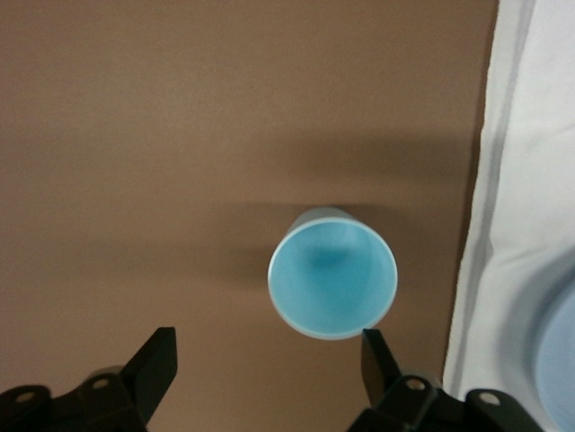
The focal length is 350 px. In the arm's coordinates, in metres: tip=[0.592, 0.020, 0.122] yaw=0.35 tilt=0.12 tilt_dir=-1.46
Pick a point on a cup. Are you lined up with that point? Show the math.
Cup: pixel (332, 272)
Spot straight below the gripper: (274, 312)
Gap right in the image ~ 0.041 m
Gap up in the image ~ -0.002 m
Image right, in the arm's axes = (cos(yaw), sin(yaw)) = (cos(0.35), sin(0.35)) = (0.939, 0.343)
Image up, in the arm's axes = (-sin(yaw), cos(yaw)) = (-0.343, 0.939)
Move = gap right * image right + gap up * image up = 0.041 * (0.939, 0.343) + (-0.002) * (-0.343, 0.939) = (0.039, 0.012) m
Target = tip + move = (0.592, 0.020) + (0.039, 0.012) = (0.631, 0.032) m
Distance to move = sqrt(0.039**2 + 0.012**2) = 0.041 m
Lined up (within 0.02 m)? 0.041 >= 0.02, so no
